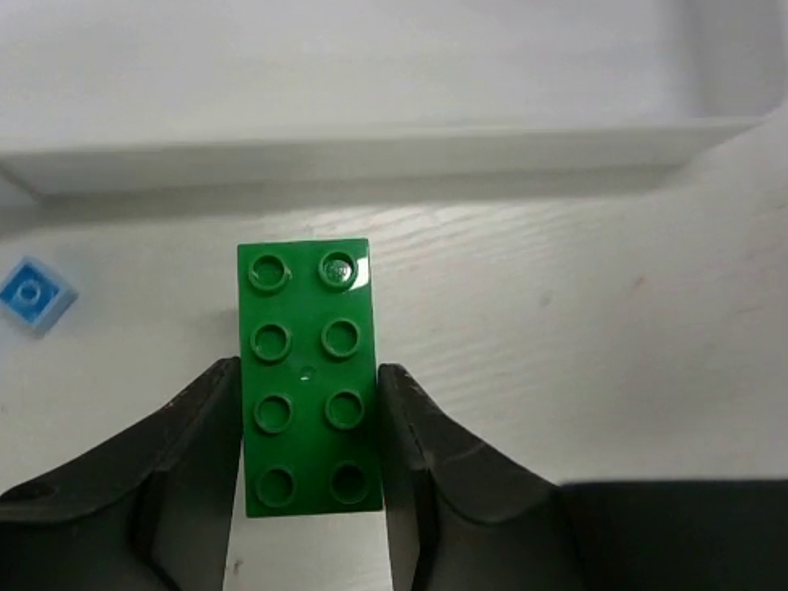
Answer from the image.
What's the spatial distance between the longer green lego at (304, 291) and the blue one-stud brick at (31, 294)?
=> About 94 millimeters, straight-line.
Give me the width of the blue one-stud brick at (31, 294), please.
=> My estimate is 18 millimeters.
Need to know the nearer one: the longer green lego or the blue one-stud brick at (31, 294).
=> The nearer one is the longer green lego.
